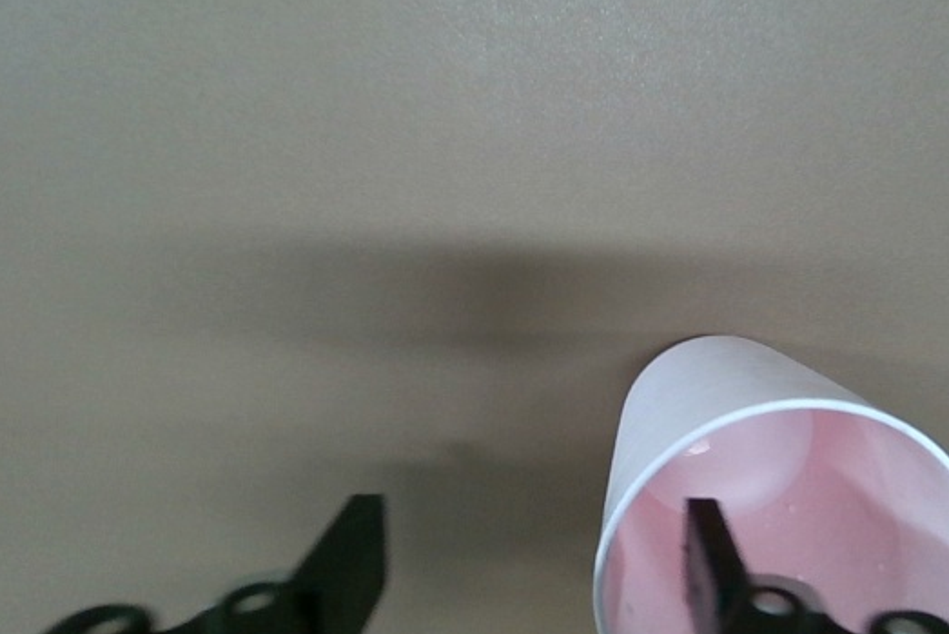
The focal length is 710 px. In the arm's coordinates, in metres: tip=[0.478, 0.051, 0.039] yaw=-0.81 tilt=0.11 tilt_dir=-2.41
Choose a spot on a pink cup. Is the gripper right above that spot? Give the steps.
Pink cup: at (841, 500)
Spot straight below the gripper: (545, 435)
Error right in the picture ≈ 0.082 m
Error up in the picture ≈ -0.009 m
Picture right, in the arm's axes = (cos(yaw), sin(yaw)) = (cos(-0.81), sin(-0.81)) = (0.689, -0.724)
Picture up, in the arm's axes = (-sin(yaw), cos(yaw)) = (0.724, 0.689)
Move = error right · picture right + error up · picture up = 0.082 · (0.689, -0.724) + (-0.009) · (0.724, 0.689) = (0.050, -0.066) m
Target = tip + move = (0.478, 0.051) + (0.050, -0.066) = (0.528, -0.015) m
Distance to move = √(0.050² + (-0.066)²) = 0.083 m
Lined up (within 0.02 m)? 0.083 ≥ 0.02, so no
